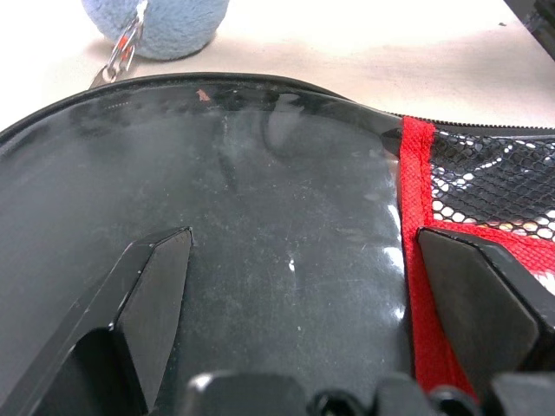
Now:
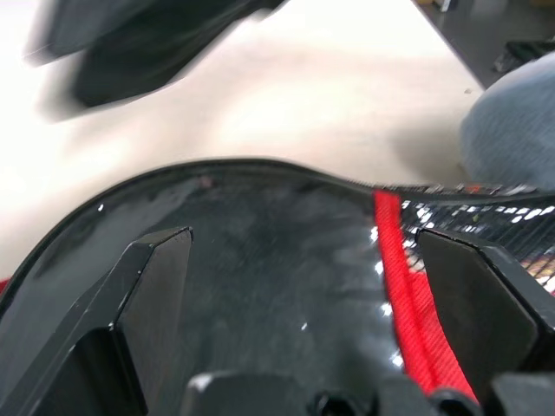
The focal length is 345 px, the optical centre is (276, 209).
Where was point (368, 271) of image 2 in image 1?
[382, 213]
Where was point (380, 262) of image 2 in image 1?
[397, 203]
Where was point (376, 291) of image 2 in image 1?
[388, 236]
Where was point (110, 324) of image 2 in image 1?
on the gripper
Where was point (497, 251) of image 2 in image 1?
on the gripper
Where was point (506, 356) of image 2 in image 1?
on the gripper
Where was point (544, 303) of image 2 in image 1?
on the gripper
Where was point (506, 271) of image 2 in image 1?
on the gripper
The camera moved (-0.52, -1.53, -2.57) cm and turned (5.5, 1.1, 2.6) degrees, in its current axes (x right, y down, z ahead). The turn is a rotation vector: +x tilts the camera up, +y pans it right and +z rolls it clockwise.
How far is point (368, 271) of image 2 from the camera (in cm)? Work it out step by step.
Same point in image 1: (382, 213)
Lens distortion: small
Corrected for the turn = (382, 213) rotated by (-5.5, -1.1, -2.6) degrees = (376, 241)
Disparity in y = 241 − 271 = -30 px
Pixels from centre = 241 − 209 = 32 px
Depth = (focal length × move down − pixels from centre × move ahead) ÷ disparity = (345 × (-1.53) − 32 × (-2.57)) ÷ (-30) = (-527.85 − (-82.24)) ÷ (-30) = -445.61 ÷ (-30) = 14.9 cm
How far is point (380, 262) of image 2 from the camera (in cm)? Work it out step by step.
Same point in image 1: (397, 203)
Lens distortion: small
Corrected for the turn = (397, 203) rotated by (-5.5, -1.1, -2.6) degrees = (390, 231)
Disparity in y = 231 − 262 = -31 px
Pixels from centre = 231 − 209 = 22 px
Depth = (focal length × move down − pixels from centre × move ahead) ÷ disparity = (345 × (-1.53) − 22 × (-2.57)) ÷ (-31) = (-527.85 − (-56.54)) ÷ (-31) = -471.31 ÷ (-31) = 15.2 cm
